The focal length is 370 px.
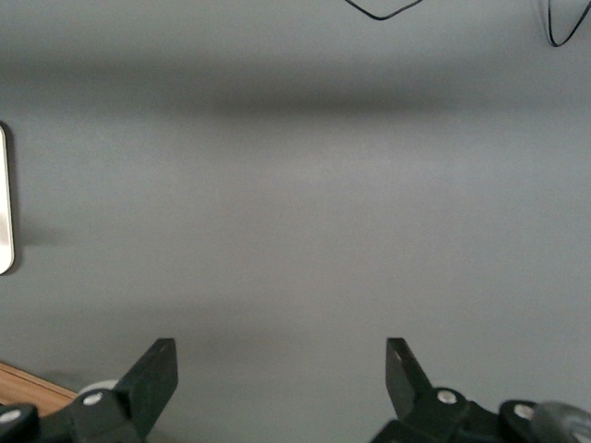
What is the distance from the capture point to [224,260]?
59.7cm

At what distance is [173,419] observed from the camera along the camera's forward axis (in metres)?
0.64

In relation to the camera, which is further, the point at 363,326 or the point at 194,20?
the point at 363,326

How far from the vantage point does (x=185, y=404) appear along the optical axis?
2.082 feet

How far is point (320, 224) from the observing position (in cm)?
59.3

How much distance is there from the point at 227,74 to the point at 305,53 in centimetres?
12.2

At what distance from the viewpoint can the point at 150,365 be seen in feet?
0.40

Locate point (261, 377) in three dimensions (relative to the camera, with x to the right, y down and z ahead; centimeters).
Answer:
(-6.7, 26.9, 62.5)

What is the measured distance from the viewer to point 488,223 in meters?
0.60

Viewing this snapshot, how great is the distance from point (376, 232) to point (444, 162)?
6.01 inches

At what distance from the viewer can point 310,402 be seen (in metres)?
0.63

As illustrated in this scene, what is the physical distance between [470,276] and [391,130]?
273 mm

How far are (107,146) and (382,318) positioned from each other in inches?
20.52

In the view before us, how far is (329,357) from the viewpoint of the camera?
622 millimetres

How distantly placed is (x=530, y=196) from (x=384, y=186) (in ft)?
0.77

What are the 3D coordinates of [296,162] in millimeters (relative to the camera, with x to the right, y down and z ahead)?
(-7, -88, 579)

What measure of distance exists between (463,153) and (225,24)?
414 millimetres

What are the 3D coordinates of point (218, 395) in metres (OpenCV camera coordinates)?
(-0.141, 0.302, 0.629)

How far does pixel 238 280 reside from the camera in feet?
1.98
